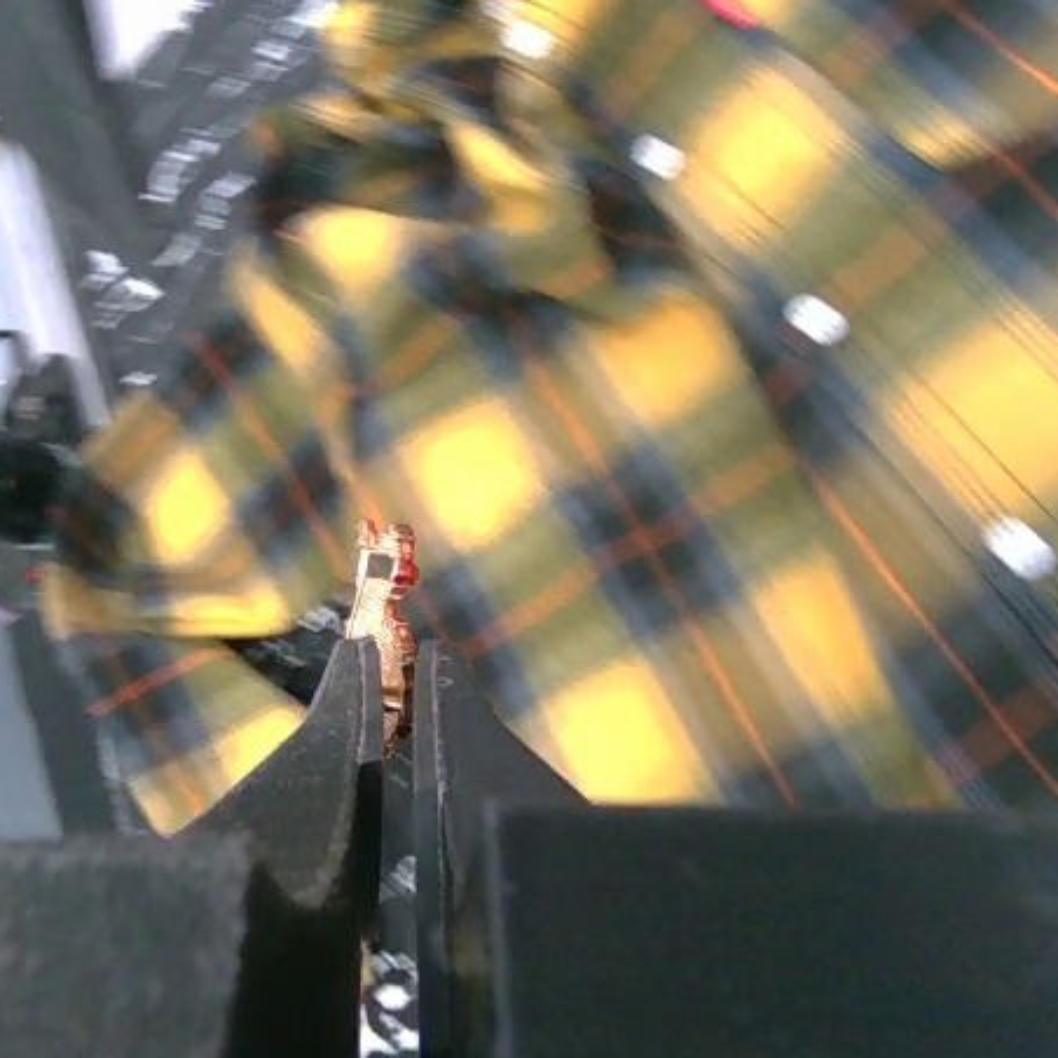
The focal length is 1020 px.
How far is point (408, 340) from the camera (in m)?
0.46
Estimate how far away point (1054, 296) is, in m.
0.30
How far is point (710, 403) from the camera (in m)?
0.41
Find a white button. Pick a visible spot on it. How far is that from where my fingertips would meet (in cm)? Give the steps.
Where the fingertips would meet: at (366, 648), depth ~ 14.9 cm
White button: at (1021, 551), depth ~ 29.6 cm
Forward = object depth - fingertip depth = 29.6 - 14.9 = 14.7 cm
Right of the fingertips ~ 18.5 cm
Down from the fingertips ~ -1.1 cm
Distance = sqrt(forward**2 + right**2 + down**2) = sqrt(14.7**2 + 18.5**2 + (-1.1)**2) = 23.7 cm
